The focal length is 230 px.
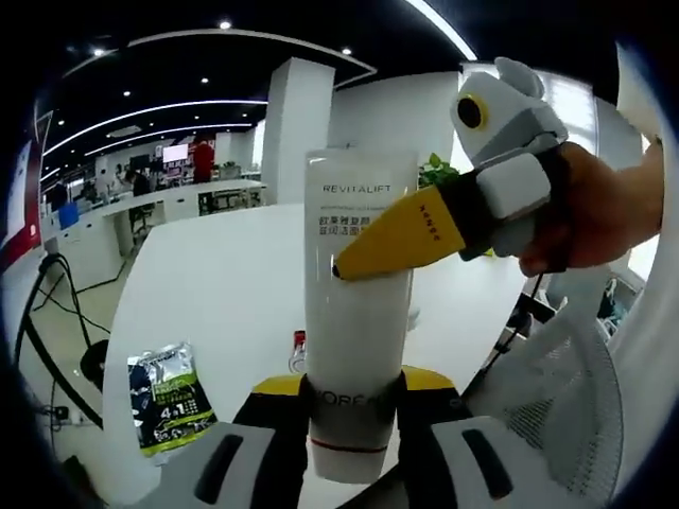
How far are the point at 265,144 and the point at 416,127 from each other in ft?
6.880

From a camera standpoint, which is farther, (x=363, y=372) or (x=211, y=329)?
(x=211, y=329)

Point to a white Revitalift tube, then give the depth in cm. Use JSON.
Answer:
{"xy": [355, 297], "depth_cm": 8.0}

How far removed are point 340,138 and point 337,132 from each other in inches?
5.70

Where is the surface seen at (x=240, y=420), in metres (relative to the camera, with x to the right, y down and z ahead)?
(-0.040, 0.055, 0.060)

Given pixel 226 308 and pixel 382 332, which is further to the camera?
pixel 226 308

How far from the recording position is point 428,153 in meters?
2.438

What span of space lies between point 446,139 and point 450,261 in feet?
7.722

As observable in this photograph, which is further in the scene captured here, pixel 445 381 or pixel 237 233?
pixel 237 233

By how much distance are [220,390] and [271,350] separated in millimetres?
97

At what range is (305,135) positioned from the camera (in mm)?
2545

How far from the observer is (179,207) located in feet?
5.656

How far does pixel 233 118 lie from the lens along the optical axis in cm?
450.1

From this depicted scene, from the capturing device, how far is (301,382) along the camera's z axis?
3.53 inches

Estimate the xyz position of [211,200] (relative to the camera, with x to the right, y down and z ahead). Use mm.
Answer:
(-2542, -1232, 3425)

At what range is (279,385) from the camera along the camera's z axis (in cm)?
8.5

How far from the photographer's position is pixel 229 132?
4648mm

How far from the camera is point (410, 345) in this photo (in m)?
0.326

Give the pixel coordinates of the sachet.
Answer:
[170,397]
